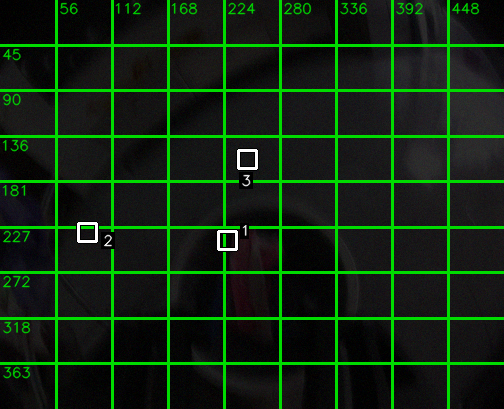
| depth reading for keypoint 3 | 70.5 centimeters |
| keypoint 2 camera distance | 105.8 centimeters |
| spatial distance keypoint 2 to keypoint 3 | 128.1 centimeters |
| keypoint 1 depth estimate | 31.1 centimeters |
